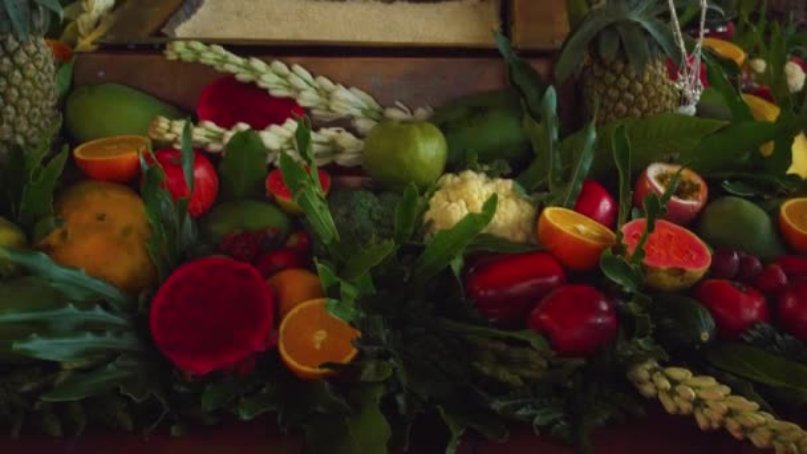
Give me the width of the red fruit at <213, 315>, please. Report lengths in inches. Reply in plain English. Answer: The breadth of the red fruit at <213, 315> is about 3.7 inches.
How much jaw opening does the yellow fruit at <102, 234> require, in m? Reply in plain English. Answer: The breadth of the yellow fruit at <102, 234> is about 0.102 meters.
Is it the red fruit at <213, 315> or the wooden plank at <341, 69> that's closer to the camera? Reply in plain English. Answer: Comparing the red fruit at <213, 315> with the wooden plank at <341, 69>, the nearer to the camera is the red fruit.
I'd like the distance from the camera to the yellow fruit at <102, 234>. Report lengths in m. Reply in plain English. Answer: Seen from the camera, the yellow fruit at <102, 234> lies at a depth of 0.963 meters.
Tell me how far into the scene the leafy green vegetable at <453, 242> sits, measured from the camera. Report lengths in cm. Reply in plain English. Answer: The camera sees the leafy green vegetable at <453, 242> at a depth of 88.6 centimeters.
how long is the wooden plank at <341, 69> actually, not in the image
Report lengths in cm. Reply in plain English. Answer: The overall length of the wooden plank at <341, 69> works out to 44.7 centimeters.
